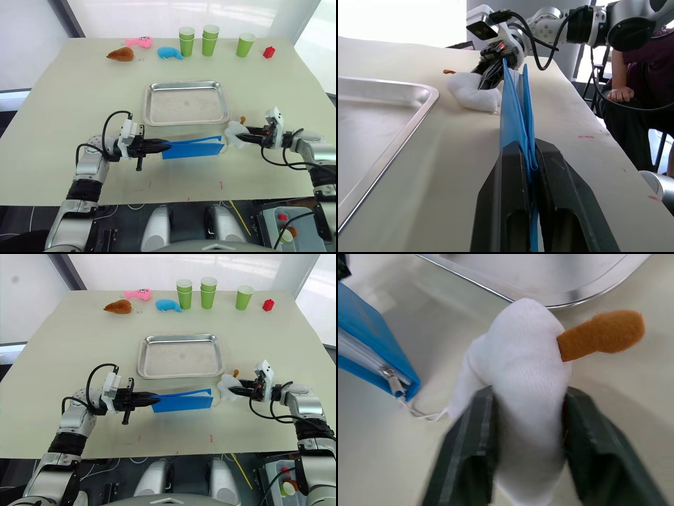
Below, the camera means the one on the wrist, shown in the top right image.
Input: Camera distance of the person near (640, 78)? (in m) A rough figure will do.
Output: 0.94 m
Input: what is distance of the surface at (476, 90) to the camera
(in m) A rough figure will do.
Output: 0.28 m
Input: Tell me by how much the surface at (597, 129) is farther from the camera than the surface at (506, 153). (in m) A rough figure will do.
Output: 0.20 m
